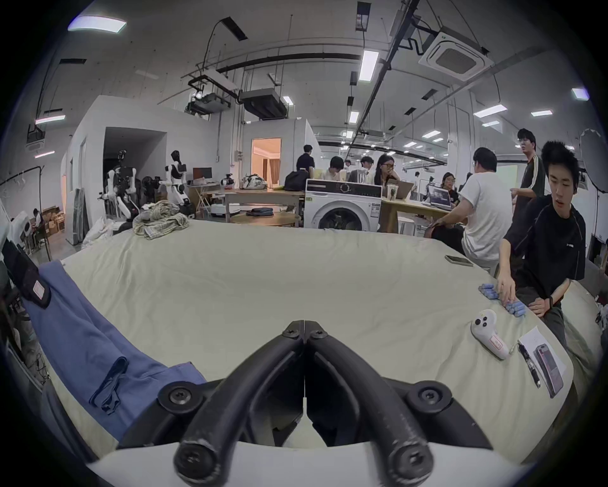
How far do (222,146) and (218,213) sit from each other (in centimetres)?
320.0

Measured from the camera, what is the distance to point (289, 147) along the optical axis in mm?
5668

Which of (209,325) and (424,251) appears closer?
(209,325)

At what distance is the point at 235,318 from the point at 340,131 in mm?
8753

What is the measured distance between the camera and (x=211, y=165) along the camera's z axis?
5.253 m

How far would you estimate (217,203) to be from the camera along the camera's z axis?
12.282ft

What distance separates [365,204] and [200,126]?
608.6 cm

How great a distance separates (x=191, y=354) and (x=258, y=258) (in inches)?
15.32

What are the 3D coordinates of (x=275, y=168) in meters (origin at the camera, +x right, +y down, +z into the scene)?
(-1.074, -2.811, 6.342)

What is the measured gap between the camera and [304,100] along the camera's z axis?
6350mm

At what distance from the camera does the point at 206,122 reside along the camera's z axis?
4.650m

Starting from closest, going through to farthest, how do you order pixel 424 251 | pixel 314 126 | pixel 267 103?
pixel 424 251 < pixel 267 103 < pixel 314 126

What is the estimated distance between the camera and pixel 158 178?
315.6 centimetres

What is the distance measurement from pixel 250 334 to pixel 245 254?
1.190ft

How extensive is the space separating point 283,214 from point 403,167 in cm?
744.7

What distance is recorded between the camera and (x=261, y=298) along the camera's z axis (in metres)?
0.381

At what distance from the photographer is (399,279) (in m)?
0.484

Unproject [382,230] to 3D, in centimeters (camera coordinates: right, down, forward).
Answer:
(64.5, -10.5, 138.4)

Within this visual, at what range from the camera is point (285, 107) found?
518.8cm

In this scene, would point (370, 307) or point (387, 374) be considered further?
point (370, 307)

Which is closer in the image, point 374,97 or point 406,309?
point 406,309

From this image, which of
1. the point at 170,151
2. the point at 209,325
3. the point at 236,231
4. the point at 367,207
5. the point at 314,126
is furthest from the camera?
the point at 314,126

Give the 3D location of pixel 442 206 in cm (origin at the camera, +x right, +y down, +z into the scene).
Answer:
(128.8, -34.8, 132.6)
